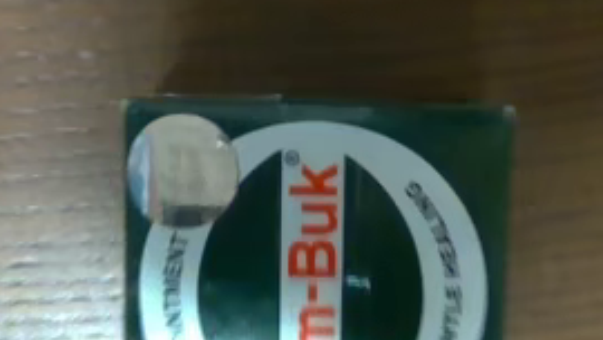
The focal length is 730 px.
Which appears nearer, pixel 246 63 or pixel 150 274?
pixel 150 274

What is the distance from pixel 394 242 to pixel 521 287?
1.67 inches

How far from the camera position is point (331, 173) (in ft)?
0.375

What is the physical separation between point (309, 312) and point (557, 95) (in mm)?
65

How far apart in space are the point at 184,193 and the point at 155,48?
0.117 feet

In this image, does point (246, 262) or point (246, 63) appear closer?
point (246, 262)

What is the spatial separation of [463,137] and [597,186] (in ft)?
0.140

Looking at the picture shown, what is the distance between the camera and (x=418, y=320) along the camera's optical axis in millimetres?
117

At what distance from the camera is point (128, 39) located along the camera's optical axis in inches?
5.37

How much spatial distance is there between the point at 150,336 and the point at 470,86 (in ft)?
0.242

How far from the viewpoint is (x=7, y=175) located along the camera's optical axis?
14.0cm

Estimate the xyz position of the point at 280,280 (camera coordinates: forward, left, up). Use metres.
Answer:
(0.116, 0.003, -0.017)

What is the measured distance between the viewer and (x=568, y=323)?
145 millimetres

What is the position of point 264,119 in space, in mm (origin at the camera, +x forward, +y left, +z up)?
(114, 6, 8)

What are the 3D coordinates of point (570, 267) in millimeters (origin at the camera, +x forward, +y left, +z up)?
(144, -54, -19)

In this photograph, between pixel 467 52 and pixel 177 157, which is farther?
pixel 467 52

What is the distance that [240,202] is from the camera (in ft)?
0.376

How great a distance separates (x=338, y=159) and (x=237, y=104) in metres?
0.018

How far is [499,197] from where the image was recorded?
0.116 meters

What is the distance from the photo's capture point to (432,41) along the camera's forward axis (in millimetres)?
137

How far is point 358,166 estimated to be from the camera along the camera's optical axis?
0.374 feet
